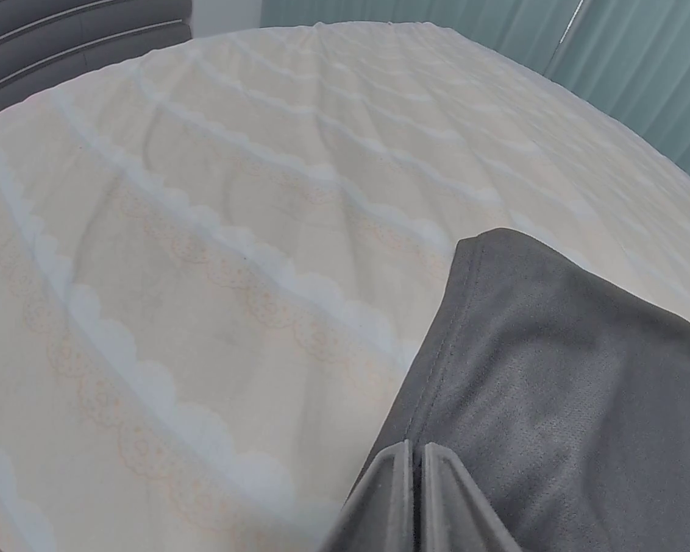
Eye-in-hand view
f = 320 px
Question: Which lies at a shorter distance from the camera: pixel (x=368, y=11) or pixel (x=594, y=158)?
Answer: Pixel (x=594, y=158)

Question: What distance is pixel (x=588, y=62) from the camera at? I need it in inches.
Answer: About 35.0 in

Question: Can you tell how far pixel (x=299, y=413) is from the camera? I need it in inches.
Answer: About 4.7 in

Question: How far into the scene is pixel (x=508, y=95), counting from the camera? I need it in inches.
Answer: About 18.6 in

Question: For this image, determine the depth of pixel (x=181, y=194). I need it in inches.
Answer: About 7.4 in

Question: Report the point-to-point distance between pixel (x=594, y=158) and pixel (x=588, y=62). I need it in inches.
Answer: About 40.7 in

